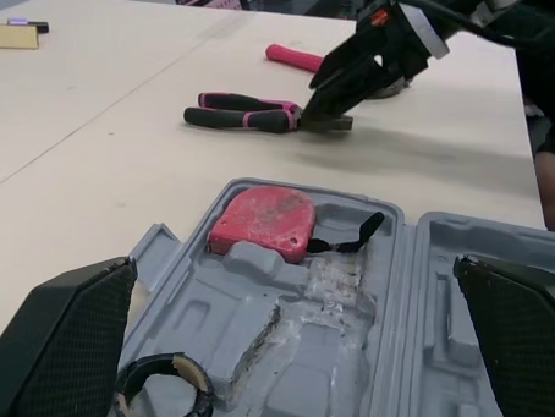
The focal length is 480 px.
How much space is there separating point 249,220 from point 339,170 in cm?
11.9

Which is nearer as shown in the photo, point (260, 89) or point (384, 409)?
point (384, 409)

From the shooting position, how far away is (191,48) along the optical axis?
2.079 ft

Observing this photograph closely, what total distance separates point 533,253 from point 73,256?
0.921 ft

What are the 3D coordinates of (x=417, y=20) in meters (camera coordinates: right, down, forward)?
(0.100, -0.135, 0.354)

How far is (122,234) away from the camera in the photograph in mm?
315

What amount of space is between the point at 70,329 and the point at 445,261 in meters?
0.249

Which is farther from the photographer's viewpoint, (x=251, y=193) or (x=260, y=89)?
(x=260, y=89)

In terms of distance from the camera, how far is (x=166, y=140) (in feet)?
1.380

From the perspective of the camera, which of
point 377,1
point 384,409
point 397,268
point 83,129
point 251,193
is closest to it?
point 384,409

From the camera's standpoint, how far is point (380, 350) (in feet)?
0.733

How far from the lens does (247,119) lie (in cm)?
43.4

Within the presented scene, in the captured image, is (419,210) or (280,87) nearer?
(419,210)

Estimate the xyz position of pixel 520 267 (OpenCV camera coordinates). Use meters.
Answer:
(0.043, 0.011, 0.087)

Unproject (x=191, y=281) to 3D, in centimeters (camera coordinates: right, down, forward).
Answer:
(-4.9, 4.1, 26.3)

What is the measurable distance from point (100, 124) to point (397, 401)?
1.199 feet

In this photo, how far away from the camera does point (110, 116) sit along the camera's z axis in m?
0.459

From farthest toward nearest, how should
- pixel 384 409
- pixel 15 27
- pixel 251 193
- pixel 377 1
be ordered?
pixel 15 27
pixel 377 1
pixel 251 193
pixel 384 409

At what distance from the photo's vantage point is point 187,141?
0.419 meters

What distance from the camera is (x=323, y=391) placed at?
211 millimetres

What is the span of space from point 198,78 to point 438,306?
1.302ft

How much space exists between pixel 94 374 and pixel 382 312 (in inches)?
7.48

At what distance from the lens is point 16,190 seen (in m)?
0.353
